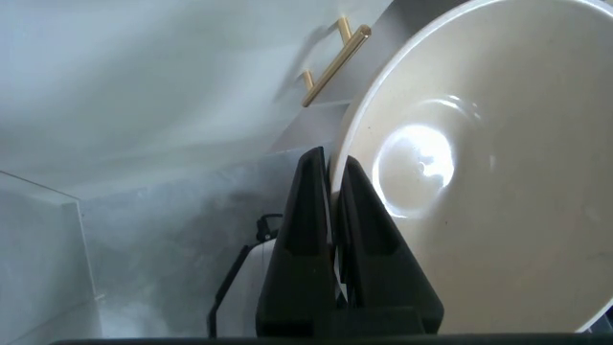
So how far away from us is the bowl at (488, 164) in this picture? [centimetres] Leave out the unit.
16.0
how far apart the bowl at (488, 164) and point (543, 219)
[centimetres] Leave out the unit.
3.6
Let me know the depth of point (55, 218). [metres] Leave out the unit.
0.593
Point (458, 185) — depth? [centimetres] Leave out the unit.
16.3
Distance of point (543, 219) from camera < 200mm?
yes
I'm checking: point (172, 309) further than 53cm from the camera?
yes
